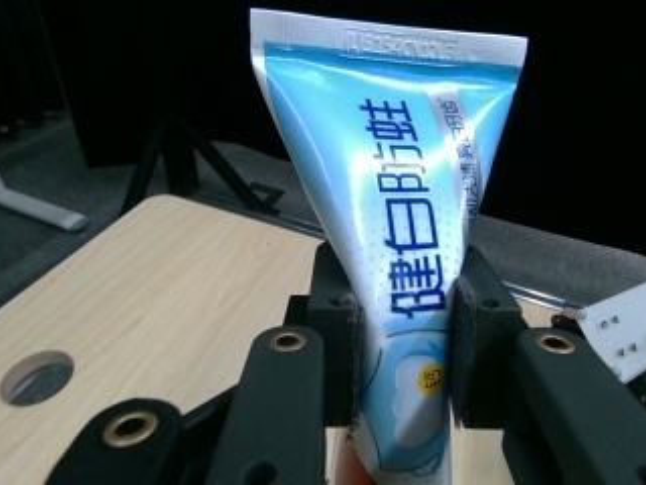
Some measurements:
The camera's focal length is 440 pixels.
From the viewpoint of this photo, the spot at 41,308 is 40.8 centimetres away.
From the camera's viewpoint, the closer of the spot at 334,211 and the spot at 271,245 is the spot at 334,211.
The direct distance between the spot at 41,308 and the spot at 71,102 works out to 119.8 centimetres.
